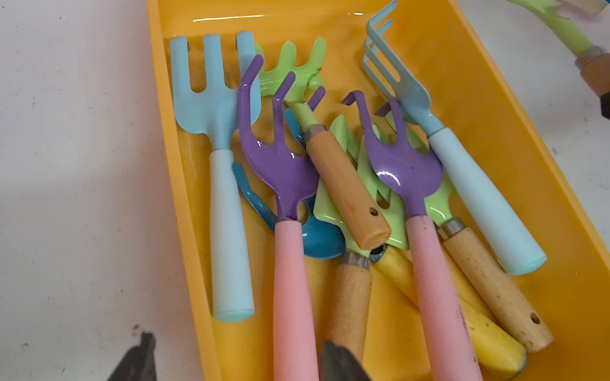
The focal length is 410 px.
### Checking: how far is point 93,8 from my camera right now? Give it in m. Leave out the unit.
0.316

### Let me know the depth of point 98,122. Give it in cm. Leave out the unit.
27.9

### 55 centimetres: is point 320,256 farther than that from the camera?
no

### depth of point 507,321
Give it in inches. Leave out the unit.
12.1

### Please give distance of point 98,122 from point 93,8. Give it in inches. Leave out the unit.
4.4

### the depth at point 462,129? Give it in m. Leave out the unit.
0.354

